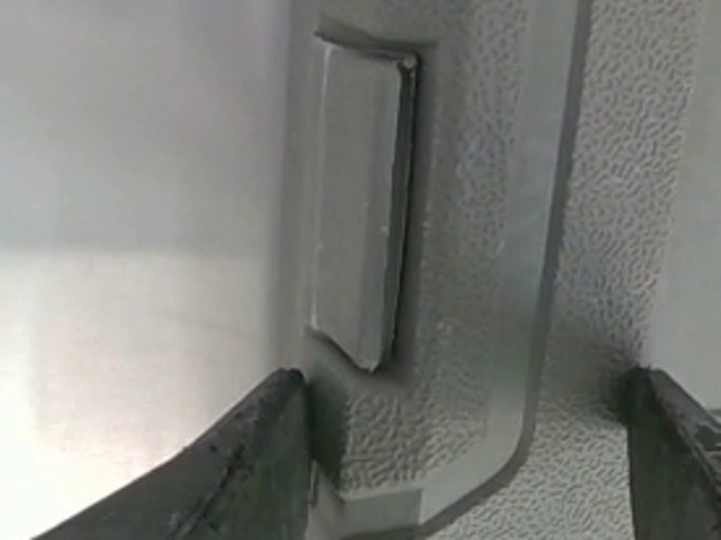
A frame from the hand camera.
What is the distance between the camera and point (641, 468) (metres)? approximately 0.129 m
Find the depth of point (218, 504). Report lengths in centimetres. approximately 9.7 cm
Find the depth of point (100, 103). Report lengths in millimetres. approximately 152 mm
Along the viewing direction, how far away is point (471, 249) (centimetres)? approximately 12.7 cm
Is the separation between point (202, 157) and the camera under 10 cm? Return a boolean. false
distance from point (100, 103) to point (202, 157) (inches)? approximately 0.7 in
